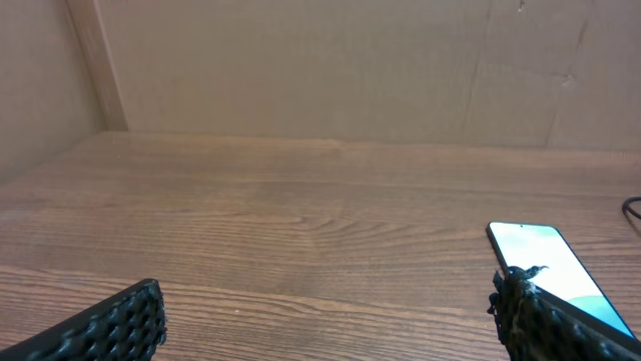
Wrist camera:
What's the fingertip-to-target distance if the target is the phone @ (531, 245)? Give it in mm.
341 millimetres.
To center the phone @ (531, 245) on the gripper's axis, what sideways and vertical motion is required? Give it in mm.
226 millimetres to the right and 142 millimetres down.
